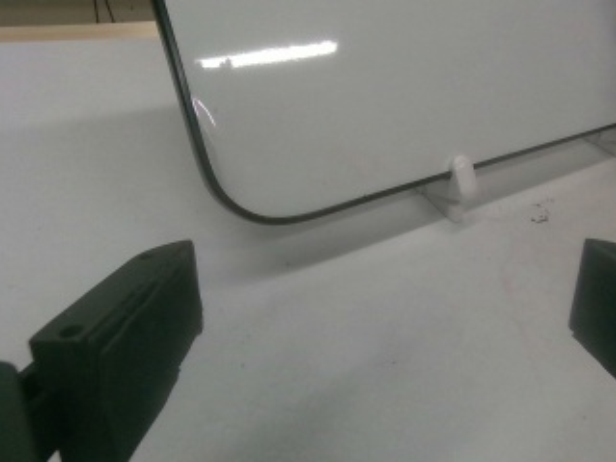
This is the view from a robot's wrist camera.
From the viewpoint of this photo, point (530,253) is 212 millimetres away.
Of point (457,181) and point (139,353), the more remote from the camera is point (457,181).
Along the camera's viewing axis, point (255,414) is 148 millimetres out.
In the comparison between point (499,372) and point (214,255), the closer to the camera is point (499,372).
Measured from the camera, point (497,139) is 223 millimetres away.
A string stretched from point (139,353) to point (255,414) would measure 90 millimetres.
